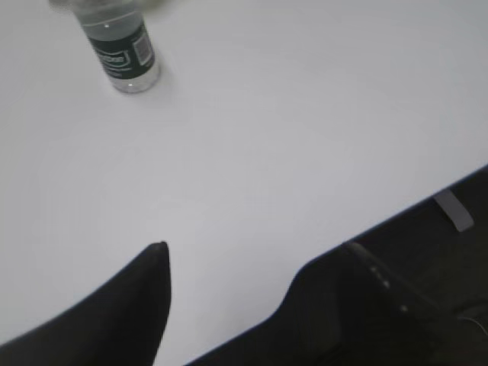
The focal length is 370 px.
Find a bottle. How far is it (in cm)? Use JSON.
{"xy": [112, 23], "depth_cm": 34.4}
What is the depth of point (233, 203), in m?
0.354
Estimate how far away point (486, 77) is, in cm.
42.8
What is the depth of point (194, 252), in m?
0.331
